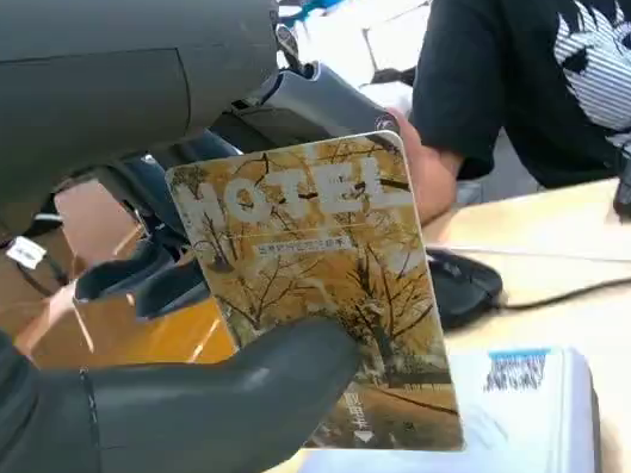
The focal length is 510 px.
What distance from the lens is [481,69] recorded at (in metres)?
0.578

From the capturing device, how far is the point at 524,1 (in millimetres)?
572

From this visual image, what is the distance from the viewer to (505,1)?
57.8cm

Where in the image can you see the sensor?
(520, 455)

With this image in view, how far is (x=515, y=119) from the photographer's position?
2.111 feet

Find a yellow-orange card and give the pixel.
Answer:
(325, 277)

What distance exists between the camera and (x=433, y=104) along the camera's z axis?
58.5 centimetres
